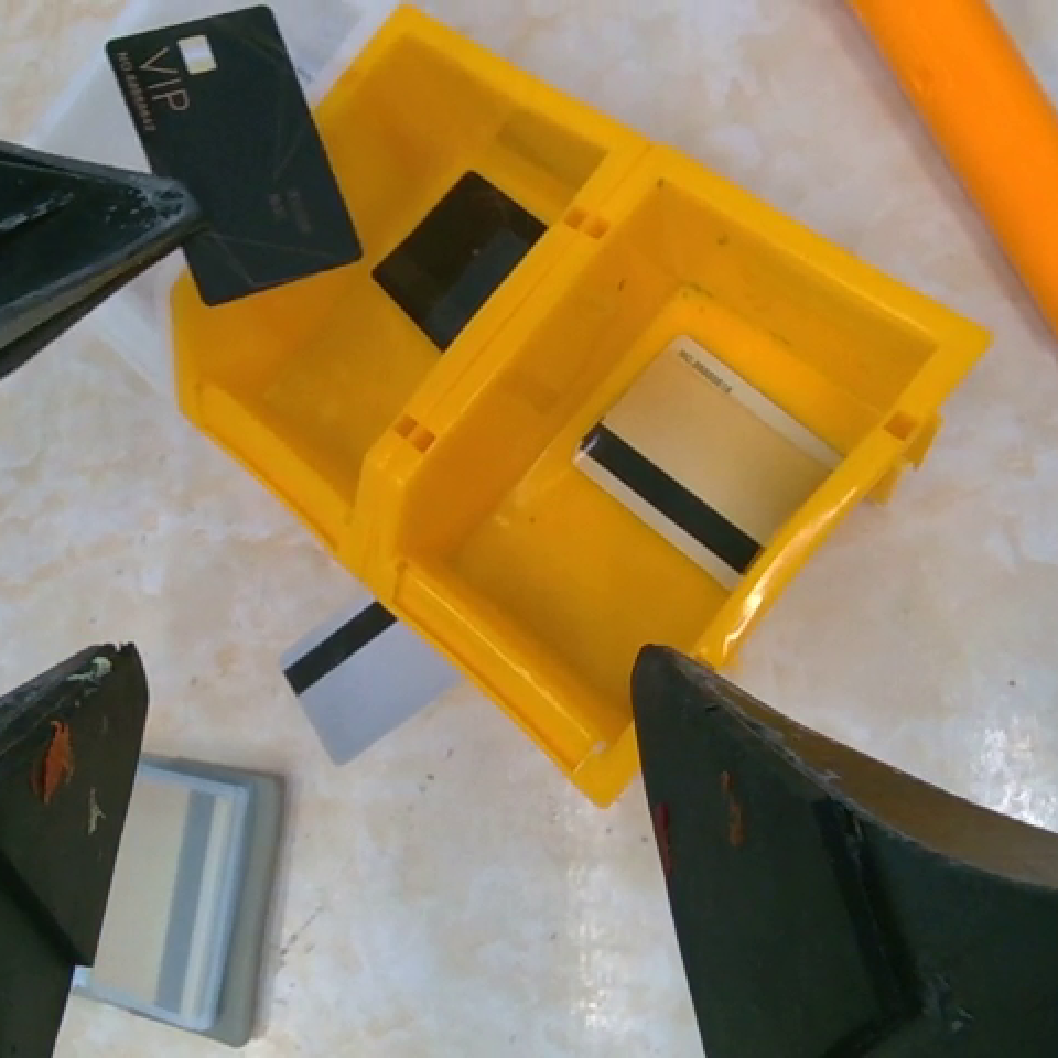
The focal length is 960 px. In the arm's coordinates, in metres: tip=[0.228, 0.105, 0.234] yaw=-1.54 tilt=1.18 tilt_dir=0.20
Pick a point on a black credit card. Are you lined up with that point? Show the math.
Black credit card: at (206, 71)
Spot straight below the gripper: (595, 741)
Gap right in the image ≈ -0.086 m
Gap up in the image ≈ 0.194 m
Image right, in the arm's axes = (cos(yaw), sin(yaw)) = (cos(-1.54), sin(-1.54)) = (0.031, -1.000)
Image up, in the arm's axes = (-sin(yaw), cos(yaw)) = (1.000, 0.031)
Move = gap right × image right + gap up × image up = -0.086 × (0.031, -1.000) + 0.194 × (1.000, 0.031) = (0.191, 0.092) m
Goal = tip + move = (0.228, 0.105) + (0.191, 0.092) = (0.419, 0.197) m
Length of the move = √(0.191² + 0.092²) = 0.212 m
Lined up (within 0.02 m)? 0.212 ≥ 0.02, so no
